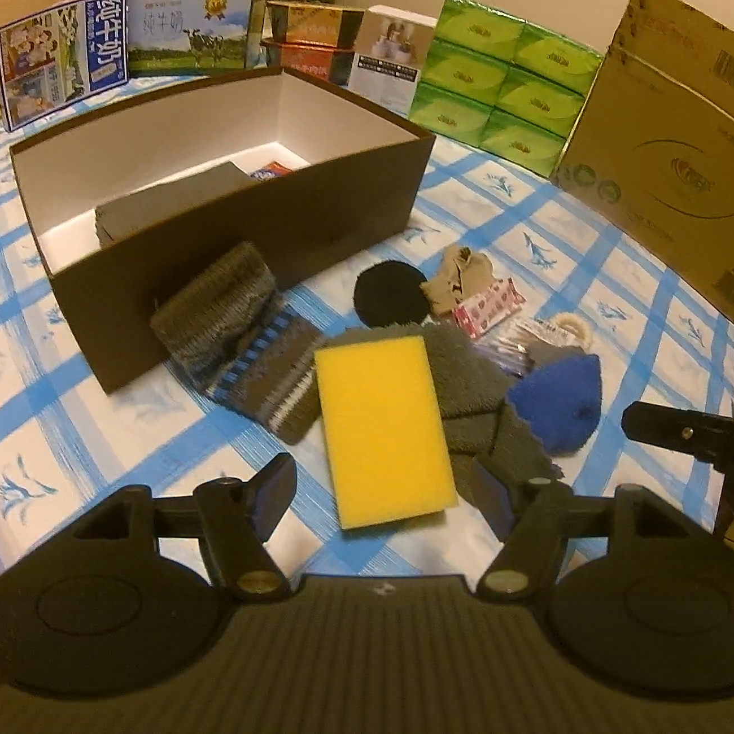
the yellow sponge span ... 11.0 cm
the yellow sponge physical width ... 7.0 cm
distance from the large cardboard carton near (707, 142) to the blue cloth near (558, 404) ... 49.7 cm
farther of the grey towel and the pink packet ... the pink packet
